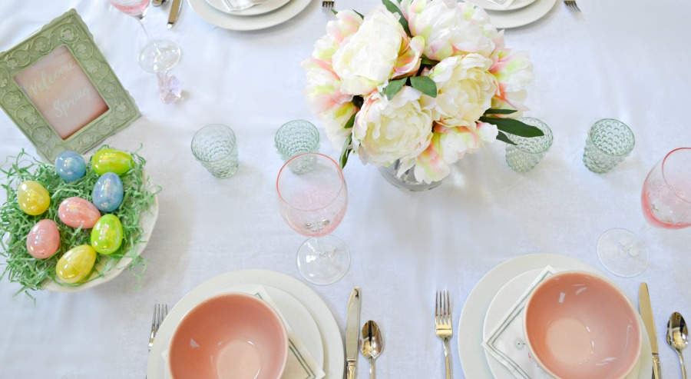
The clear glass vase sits nine hundred thirty-seven millimetres from the camera.
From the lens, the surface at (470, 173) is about nine hundred sixty-seven millimetres away.
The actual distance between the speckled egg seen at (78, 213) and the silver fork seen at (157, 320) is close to one hundred seventy-eight millimetres.
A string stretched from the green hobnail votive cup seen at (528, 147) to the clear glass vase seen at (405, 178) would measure one hundred eighty-nine millimetres.
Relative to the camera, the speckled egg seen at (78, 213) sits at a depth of eight hundred seventy-seven millimetres.
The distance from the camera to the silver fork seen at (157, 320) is eight hundred sixty-nine millimetres.
